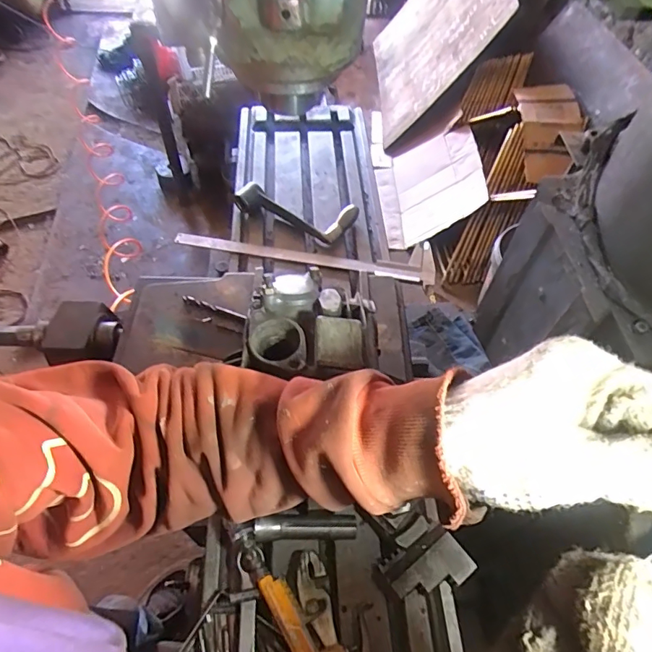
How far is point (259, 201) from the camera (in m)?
0.73
